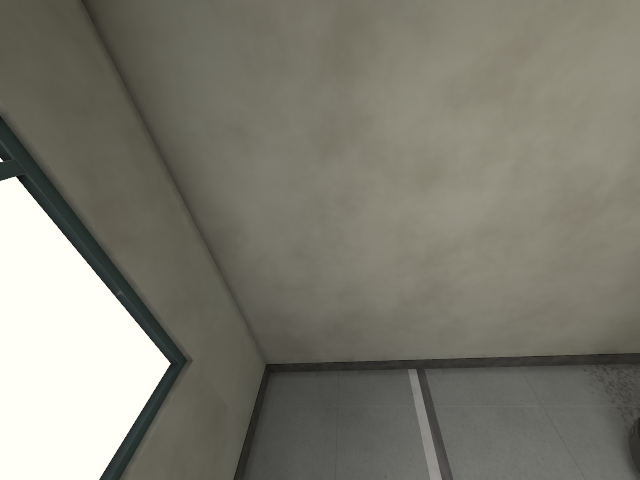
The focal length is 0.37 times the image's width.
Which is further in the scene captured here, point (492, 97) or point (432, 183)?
point (432, 183)

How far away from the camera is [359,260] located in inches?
54.01

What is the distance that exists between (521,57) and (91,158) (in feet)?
4.858

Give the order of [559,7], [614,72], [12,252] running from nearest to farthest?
[12,252], [559,7], [614,72]

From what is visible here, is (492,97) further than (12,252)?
Yes

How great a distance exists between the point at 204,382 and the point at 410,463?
1190mm

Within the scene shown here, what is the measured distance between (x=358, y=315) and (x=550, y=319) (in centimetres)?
108.9

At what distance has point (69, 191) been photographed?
78.3 centimetres

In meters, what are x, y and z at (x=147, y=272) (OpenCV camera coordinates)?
(-0.688, 0.130, 1.024)

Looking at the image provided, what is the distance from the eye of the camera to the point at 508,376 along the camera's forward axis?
1.669 meters

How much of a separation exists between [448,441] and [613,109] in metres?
1.719

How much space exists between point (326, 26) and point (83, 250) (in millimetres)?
1102

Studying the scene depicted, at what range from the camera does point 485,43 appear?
33.50 inches

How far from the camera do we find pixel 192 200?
4.164ft

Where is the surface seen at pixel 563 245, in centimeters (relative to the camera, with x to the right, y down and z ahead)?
(115.4, 2.6, 121.7)

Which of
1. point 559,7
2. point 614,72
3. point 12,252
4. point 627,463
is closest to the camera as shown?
point 12,252

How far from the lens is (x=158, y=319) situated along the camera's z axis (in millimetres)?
1074

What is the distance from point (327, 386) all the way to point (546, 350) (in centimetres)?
143.3

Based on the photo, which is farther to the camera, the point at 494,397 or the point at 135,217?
the point at 494,397

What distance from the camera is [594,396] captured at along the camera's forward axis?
1493mm

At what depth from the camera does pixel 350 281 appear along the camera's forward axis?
4.777 feet

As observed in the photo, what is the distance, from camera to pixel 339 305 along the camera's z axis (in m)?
1.566

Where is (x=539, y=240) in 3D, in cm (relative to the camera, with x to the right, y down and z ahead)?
(103.8, 0.2, 121.4)
